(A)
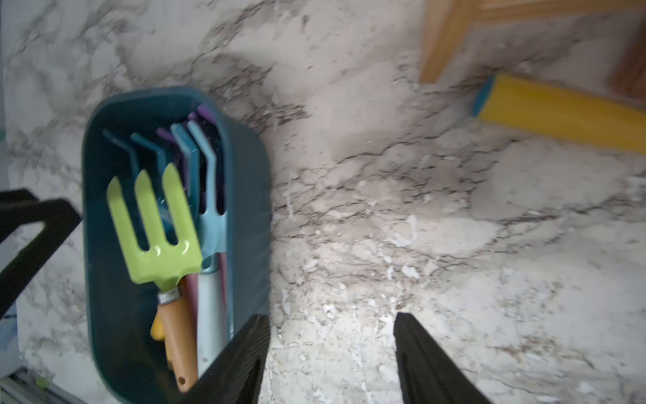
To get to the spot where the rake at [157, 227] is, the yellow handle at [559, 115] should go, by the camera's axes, 10.6 inches to the left, 2.6 inches down and 2.4 inches forward.
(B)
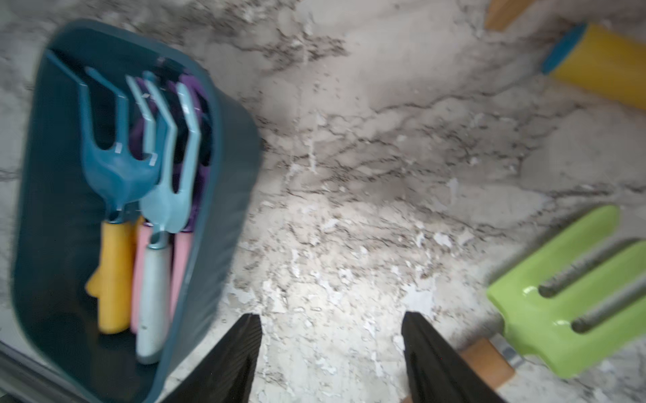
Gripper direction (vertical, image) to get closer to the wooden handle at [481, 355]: down.
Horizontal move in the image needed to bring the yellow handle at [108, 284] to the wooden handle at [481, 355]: right.
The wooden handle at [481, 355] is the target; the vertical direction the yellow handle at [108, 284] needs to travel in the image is down.
